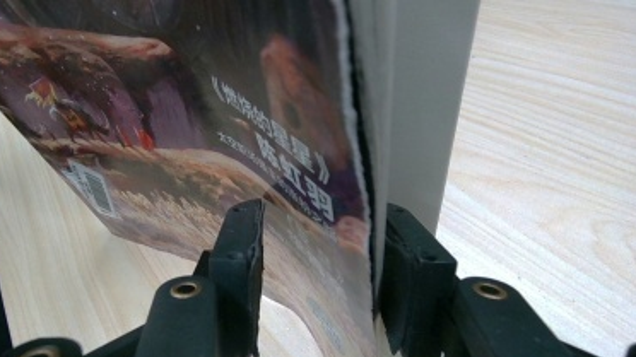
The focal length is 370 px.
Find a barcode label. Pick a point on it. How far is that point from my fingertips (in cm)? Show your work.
Where the fingertips would meet: pixel (310, 226), depth ≈ 11.2 cm
Barcode label: pixel (86, 180), depth ≈ 18.9 cm
Forward = object depth − fingertip depth = 18.9 − 11.2 = 7.7 cm
Right of the fingertips ≈ -10.9 cm
Down from the fingertips ≈ -1.9 cm
Straight-line distance = √(forward² + right² + down²) = √(7.7² + (-10.9)² + (-1.9)²) = 13.5 cm
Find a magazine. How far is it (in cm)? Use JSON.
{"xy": [176, 99], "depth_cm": 9.4}
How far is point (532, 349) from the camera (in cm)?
5.5
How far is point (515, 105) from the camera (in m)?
0.243
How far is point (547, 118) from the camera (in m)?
0.229
